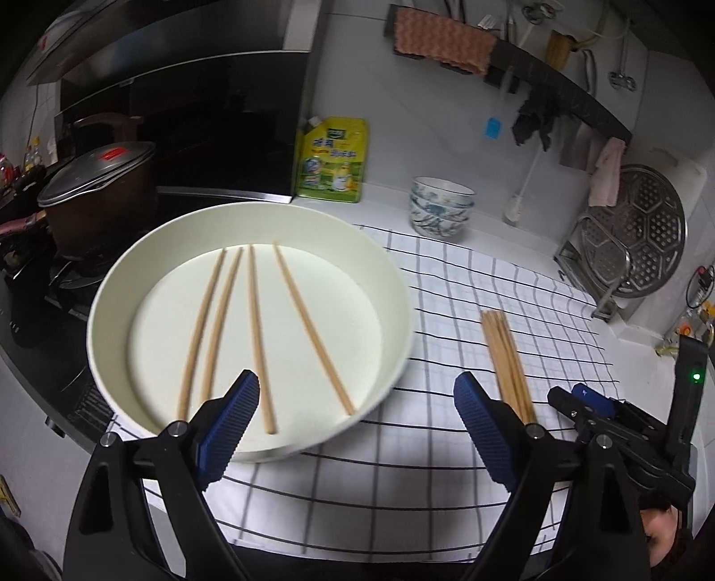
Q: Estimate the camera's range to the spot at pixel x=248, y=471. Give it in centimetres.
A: 16.9 centimetres
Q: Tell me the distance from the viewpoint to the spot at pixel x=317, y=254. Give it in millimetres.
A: 337 millimetres
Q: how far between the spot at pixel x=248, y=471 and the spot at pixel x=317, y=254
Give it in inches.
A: 10.0 inches
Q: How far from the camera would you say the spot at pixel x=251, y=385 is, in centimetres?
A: 10.6 centimetres
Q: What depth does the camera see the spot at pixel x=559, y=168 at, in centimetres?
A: 44.3 centimetres
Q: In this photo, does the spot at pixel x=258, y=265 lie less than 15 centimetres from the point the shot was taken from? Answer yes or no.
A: no
